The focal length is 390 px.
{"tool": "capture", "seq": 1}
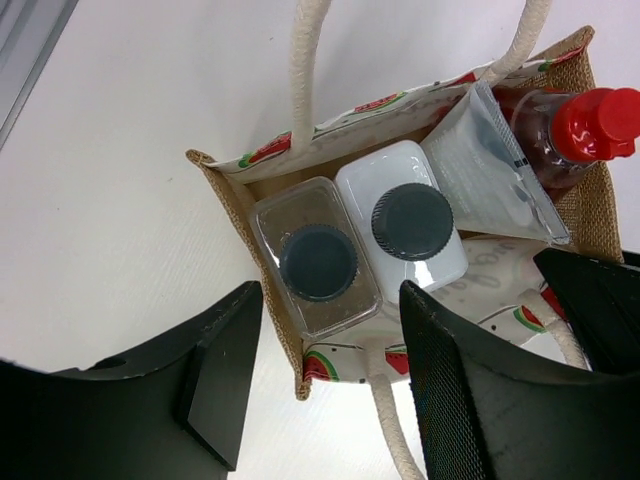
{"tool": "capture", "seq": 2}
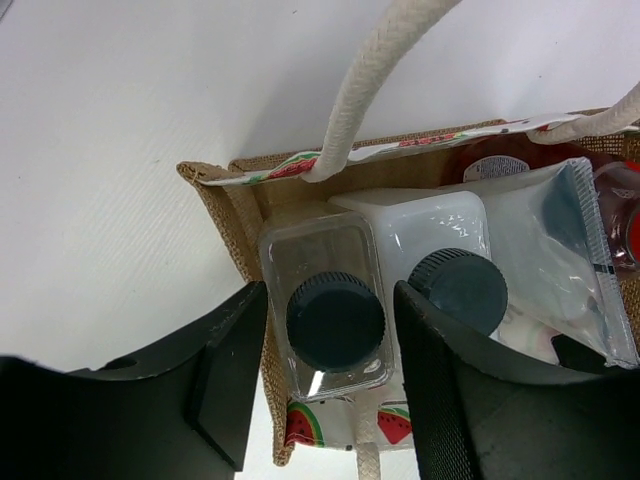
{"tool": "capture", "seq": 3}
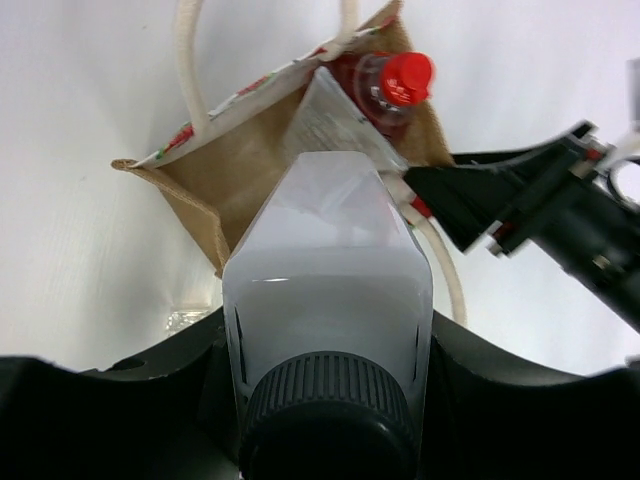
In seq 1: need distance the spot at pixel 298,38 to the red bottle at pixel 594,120 118 mm
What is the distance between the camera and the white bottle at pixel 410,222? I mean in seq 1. 171 mm
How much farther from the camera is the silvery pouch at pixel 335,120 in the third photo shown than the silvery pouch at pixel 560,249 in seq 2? 108 mm
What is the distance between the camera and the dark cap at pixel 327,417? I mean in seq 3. 73 mm
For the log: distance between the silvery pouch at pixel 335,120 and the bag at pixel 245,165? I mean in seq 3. 176 mm
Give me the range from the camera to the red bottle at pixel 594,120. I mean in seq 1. 151 mm
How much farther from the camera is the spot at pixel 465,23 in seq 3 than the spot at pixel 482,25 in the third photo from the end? 97 mm
